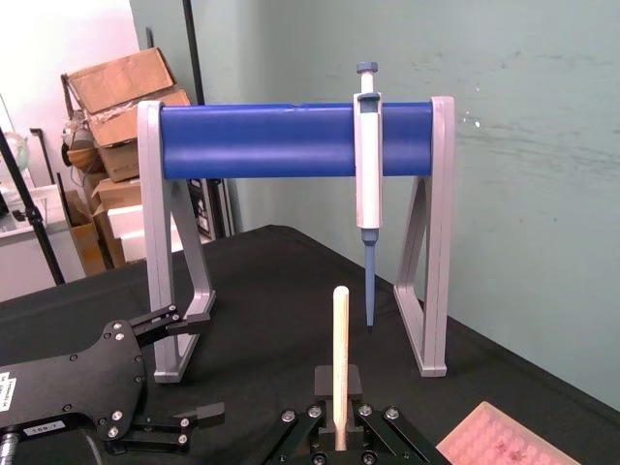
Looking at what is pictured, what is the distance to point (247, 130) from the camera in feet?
1.17

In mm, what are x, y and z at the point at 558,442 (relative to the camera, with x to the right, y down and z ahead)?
(215, 179, 331)

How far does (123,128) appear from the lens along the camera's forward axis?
1461 millimetres

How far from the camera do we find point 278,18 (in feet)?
3.45

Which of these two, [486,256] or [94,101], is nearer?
[486,256]

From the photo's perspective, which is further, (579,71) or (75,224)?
(75,224)

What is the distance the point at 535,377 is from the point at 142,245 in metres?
1.50

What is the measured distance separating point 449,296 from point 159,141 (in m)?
0.69

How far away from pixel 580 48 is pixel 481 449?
549mm

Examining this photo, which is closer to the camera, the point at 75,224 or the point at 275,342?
the point at 275,342

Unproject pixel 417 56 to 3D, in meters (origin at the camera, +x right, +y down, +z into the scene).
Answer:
(0.199, -0.352, 0.733)

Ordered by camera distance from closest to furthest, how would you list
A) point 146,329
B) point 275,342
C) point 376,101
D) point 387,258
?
point 146,329 < point 376,101 < point 275,342 < point 387,258

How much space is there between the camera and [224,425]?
35.5 cm

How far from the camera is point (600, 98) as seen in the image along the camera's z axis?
52.3 cm

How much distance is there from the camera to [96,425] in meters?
0.23

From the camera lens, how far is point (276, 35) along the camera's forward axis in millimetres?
1080

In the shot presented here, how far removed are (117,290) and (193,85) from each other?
139.8cm

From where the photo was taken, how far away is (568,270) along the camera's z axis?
62.0 centimetres

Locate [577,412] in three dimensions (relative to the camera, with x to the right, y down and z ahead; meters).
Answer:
(0.250, 0.165, 0.358)

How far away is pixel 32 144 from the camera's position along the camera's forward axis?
81.50 inches

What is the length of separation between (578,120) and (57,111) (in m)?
2.42

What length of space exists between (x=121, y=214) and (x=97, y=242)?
0.56m

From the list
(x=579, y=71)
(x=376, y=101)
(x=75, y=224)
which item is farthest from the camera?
(x=75, y=224)
